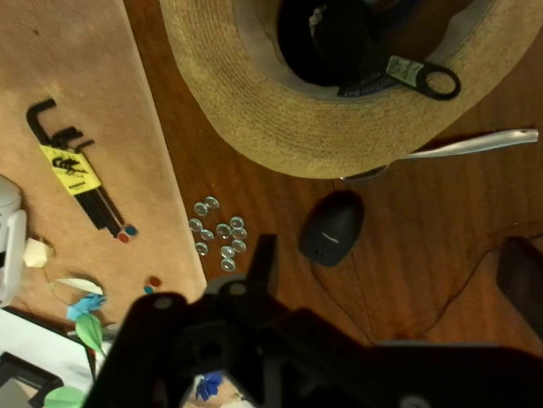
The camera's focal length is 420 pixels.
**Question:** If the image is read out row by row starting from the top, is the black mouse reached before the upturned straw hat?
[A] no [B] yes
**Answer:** A

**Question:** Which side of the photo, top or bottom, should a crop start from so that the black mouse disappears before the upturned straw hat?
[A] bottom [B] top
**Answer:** A

